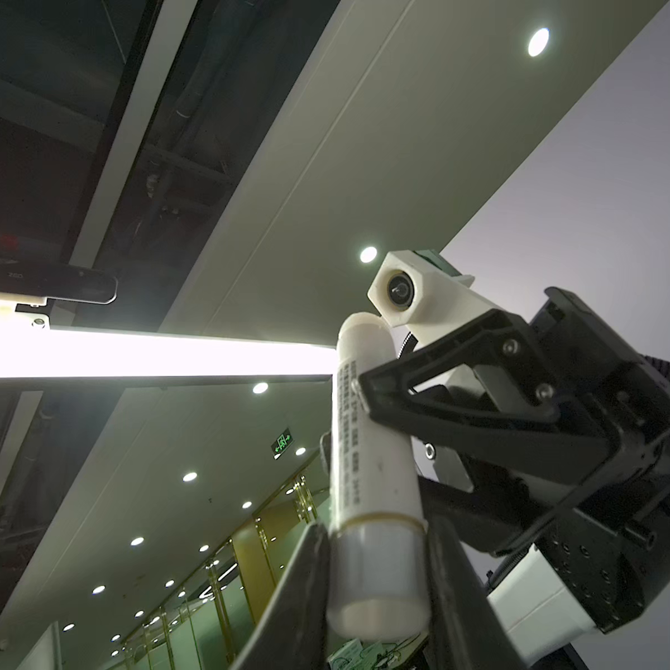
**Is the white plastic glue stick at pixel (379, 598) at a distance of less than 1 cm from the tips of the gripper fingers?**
no

